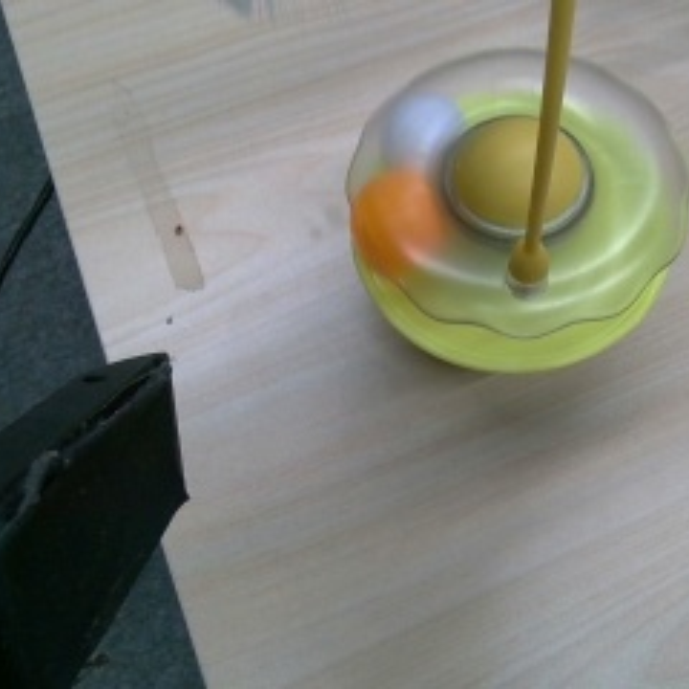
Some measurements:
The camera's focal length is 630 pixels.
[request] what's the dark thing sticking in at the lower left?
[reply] Part of a black gripper, likely a finger
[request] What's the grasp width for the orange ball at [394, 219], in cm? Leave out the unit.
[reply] 2.2
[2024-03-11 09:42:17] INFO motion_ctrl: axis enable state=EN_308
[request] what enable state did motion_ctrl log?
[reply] EN_308
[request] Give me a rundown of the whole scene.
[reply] A round lime-green toy with a clear wavy-edged cover sits on a light wood-grain tabletop, with an orange ball and a pale ball showing through the cover. A yellow rod with a rounded end comes down over it from the top of the frame. A black gripper part juts in at lower left, and dark grey carpet-like floor shows past the table's left edge.
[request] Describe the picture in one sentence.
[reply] A wrist-camera view of a green toy with a clear cover and colored balls on a pale wooden table, with a yellow rod over it and a black gripper part at the side.
